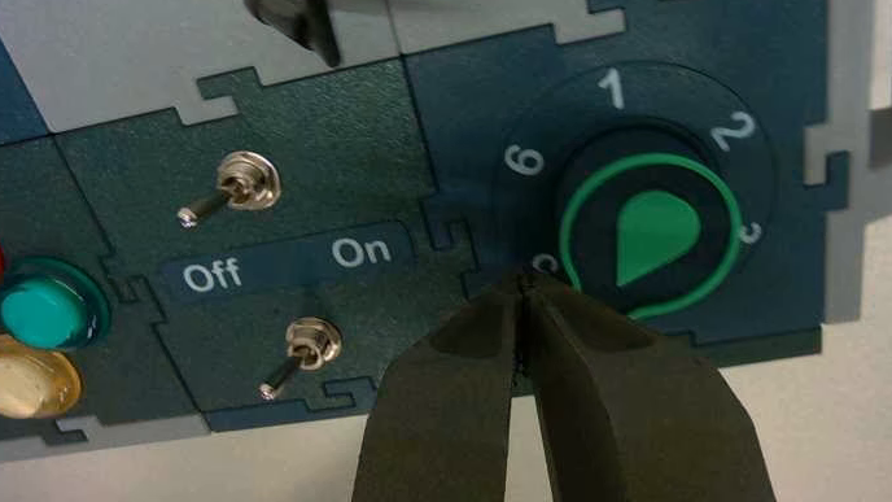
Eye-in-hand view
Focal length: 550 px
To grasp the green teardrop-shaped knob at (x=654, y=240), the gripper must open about 1.9 cm.
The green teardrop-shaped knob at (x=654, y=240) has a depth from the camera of 12.6 cm.
